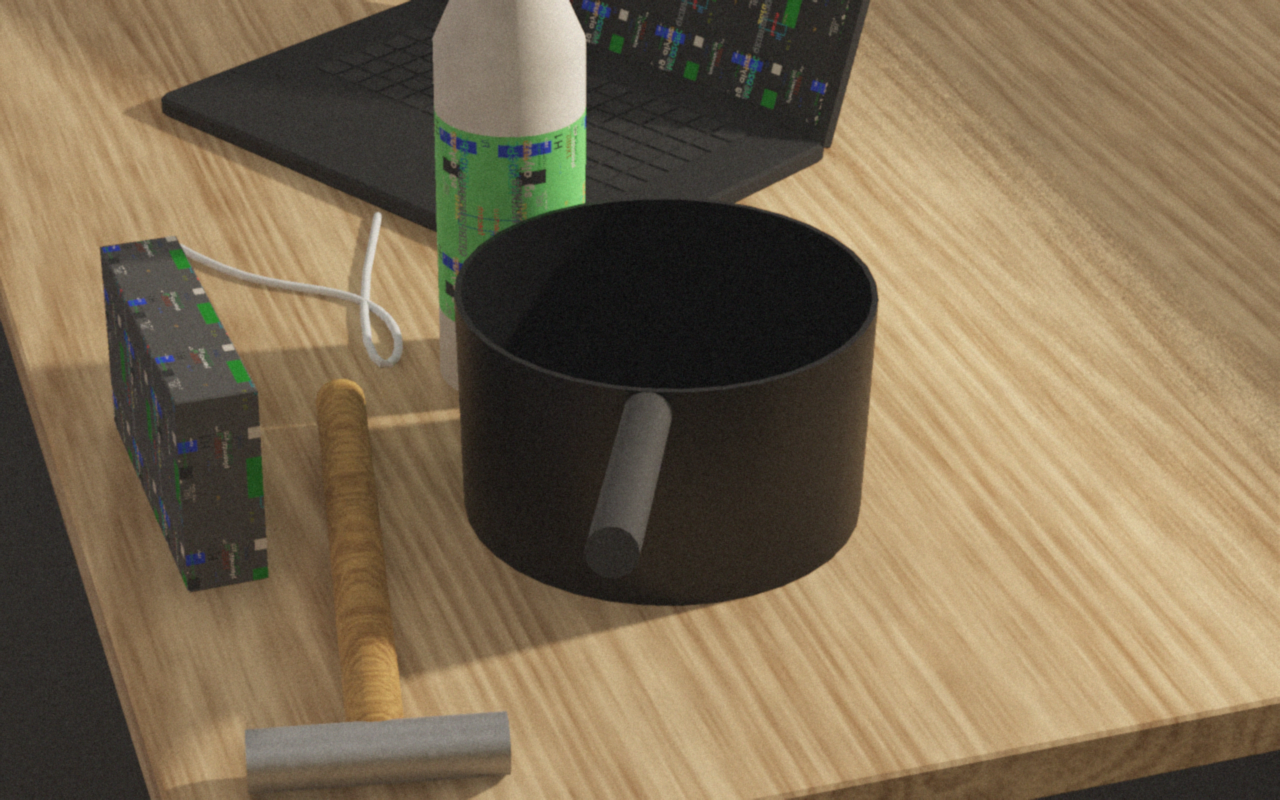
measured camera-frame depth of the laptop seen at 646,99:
1.86 meters
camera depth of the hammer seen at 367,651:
1.31 meters
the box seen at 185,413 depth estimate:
1.34 meters
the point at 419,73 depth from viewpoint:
1.89 meters
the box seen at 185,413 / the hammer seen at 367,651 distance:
0.14 meters
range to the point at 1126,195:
1.78 meters
